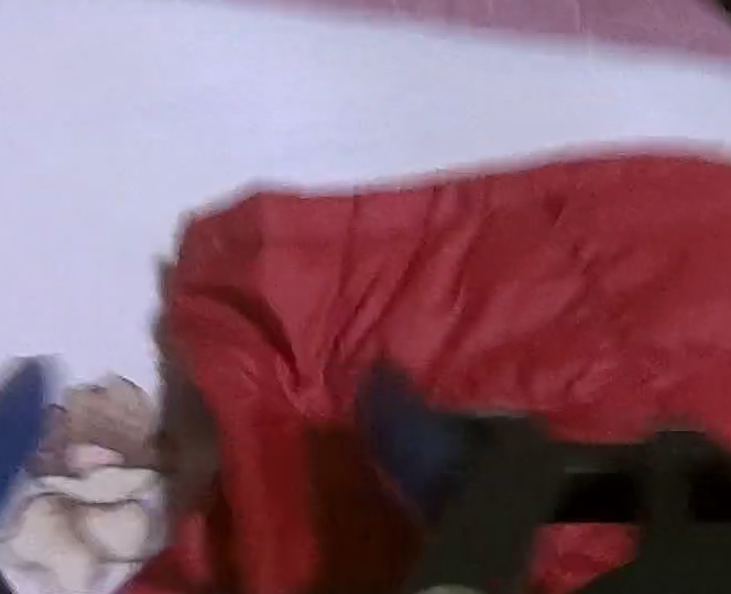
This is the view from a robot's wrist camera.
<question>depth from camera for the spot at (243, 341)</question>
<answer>163 mm</answer>
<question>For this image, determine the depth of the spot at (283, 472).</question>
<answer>141 mm</answer>
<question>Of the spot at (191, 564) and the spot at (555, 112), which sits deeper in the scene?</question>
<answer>the spot at (555, 112)</answer>
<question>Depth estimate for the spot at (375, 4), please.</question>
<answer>980 mm</answer>
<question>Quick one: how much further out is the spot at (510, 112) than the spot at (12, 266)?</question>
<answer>112 mm</answer>
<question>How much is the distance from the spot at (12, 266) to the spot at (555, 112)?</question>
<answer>209 mm</answer>
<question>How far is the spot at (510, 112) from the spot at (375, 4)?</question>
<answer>745 mm</answer>
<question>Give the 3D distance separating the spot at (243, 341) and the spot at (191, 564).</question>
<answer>50 mm</answer>
